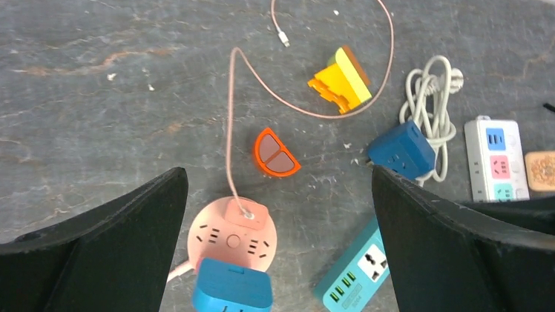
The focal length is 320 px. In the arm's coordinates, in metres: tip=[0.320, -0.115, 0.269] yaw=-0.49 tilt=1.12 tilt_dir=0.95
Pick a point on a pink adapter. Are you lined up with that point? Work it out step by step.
Pink adapter: at (230, 238)
Spot straight below the gripper: (228, 195)
Gap right in the picture ≈ 0.003 m
Gap up in the picture ≈ -0.047 m
Picture right, in the arm's axes = (cos(yaw), sin(yaw)) = (cos(-0.49), sin(-0.49)) = (0.882, -0.471)
Picture up, in the arm's axes = (-sin(yaw), cos(yaw)) = (0.471, 0.882)
Move = gap right × picture right + gap up × picture up = 0.003 × (0.882, -0.471) + (-0.047) × (0.471, 0.882) = (-0.019, -0.043) m
Goal = tip + move = (0.320, -0.115) + (-0.019, -0.043) = (0.301, -0.158) m
Distance to move = √((-0.019)² + (-0.043)²) = 0.047 m
Lined up (within 0.02 m)? 0.047 ≥ 0.02, so no
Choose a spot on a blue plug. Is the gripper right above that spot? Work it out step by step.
Blue plug: at (401, 150)
Spot straight below the gripper: (228, 195)
Gap right in the picture ≈ 0.202 m
Gap up in the picture ≈ 0.051 m
Picture right, in the arm's axes = (cos(yaw), sin(yaw)) = (cos(-0.49), sin(-0.49)) = (0.882, -0.471)
Picture up, in the arm's axes = (-sin(yaw), cos(yaw)) = (0.471, 0.882)
Move = gap right × picture right + gap up × picture up = 0.202 × (0.882, -0.471) + 0.051 × (0.471, 0.882) = (0.202, -0.050) m
Goal = tip + move = (0.320, -0.115) + (0.202, -0.050) = (0.522, -0.165) m
Distance to move = √(0.202² + (-0.050)²) = 0.208 m
Lined up (within 0.02 m)? 0.208 ≥ 0.02, so no
